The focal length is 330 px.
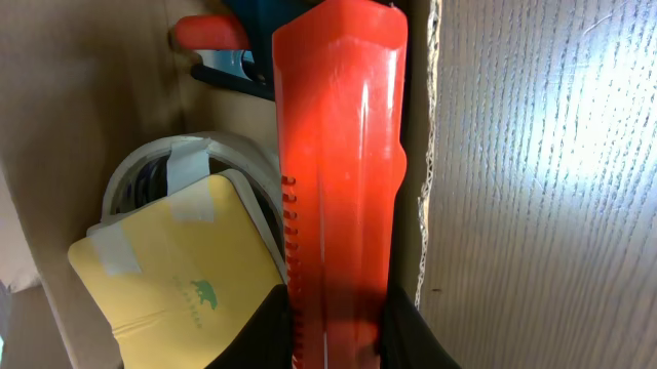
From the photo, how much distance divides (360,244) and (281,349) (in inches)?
1.18

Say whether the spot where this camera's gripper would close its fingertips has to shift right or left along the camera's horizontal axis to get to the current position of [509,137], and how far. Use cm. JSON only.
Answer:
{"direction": "right", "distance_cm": 9.5}

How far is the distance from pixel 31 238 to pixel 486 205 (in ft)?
0.69

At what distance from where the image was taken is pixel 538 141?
172mm

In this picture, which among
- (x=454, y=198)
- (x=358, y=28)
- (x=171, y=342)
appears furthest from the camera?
(x=454, y=198)

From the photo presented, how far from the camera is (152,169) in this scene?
0.472 ft

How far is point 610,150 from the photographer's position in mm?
167

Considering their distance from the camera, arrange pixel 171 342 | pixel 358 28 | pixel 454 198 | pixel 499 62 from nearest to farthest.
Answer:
pixel 358 28, pixel 171 342, pixel 499 62, pixel 454 198

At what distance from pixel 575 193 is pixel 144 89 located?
239 millimetres

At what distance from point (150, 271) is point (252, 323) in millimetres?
74

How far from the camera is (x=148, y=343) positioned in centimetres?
13.1

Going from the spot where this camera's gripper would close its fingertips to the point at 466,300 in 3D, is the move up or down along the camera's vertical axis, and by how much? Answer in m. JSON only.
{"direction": "down", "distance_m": 0.040}

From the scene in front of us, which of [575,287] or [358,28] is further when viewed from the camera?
[575,287]

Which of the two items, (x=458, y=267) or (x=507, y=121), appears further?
(x=458, y=267)

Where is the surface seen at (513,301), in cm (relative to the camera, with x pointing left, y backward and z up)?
(-11.4, -20.5, -7.2)

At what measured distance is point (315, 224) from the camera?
0.07 meters

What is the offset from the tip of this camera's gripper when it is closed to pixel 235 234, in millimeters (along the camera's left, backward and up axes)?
(32, -22, 16)

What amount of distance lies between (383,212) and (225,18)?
0.14 m

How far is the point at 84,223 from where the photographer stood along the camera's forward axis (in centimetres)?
14.2

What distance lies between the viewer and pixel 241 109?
0.640 feet

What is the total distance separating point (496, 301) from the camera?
8.15 inches

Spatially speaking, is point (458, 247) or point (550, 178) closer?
point (550, 178)

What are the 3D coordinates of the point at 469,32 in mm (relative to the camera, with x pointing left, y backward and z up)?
(-68, -161, 74)

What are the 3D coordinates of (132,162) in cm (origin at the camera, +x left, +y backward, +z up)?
(8.1, -13.7, 0.9)

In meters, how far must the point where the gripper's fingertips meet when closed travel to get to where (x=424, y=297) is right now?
0.14

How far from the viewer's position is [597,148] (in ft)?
0.55

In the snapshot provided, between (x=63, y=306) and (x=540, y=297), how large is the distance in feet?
0.81
